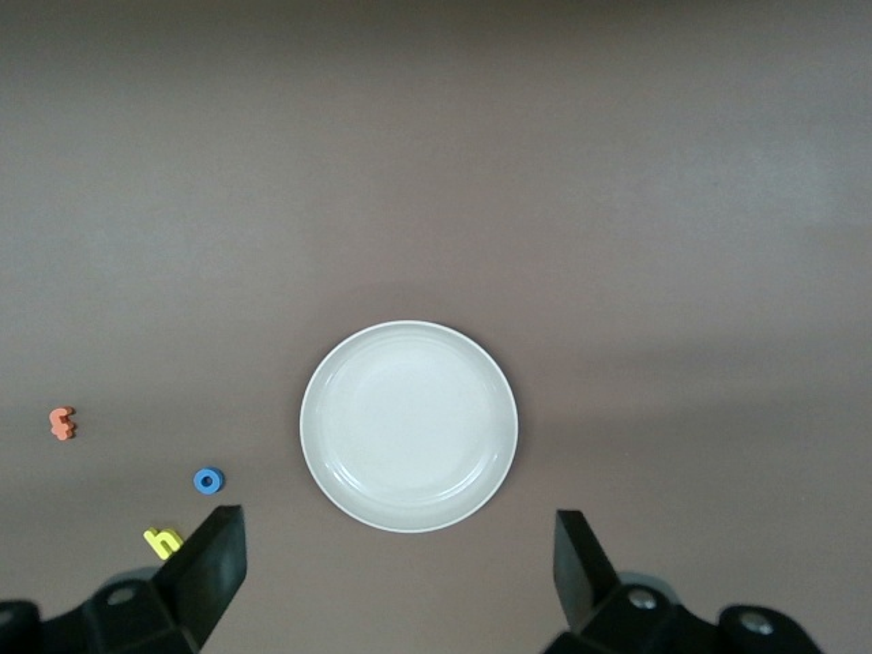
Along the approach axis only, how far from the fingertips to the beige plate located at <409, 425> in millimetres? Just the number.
330
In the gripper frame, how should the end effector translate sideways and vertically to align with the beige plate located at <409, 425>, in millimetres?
14 to the left, 70 down
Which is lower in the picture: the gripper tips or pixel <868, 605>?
pixel <868, 605>
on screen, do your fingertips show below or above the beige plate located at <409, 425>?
below
